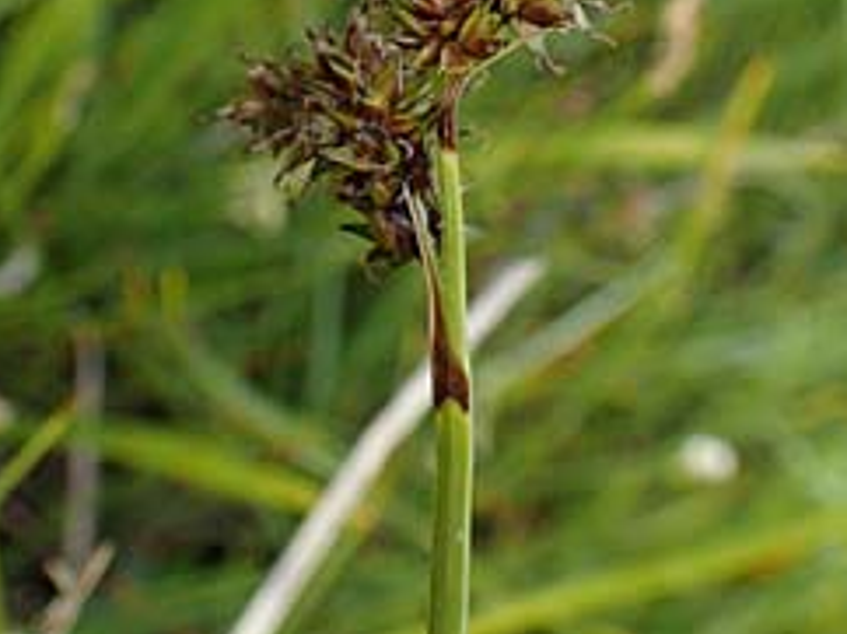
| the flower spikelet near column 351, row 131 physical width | 0.01 metres |
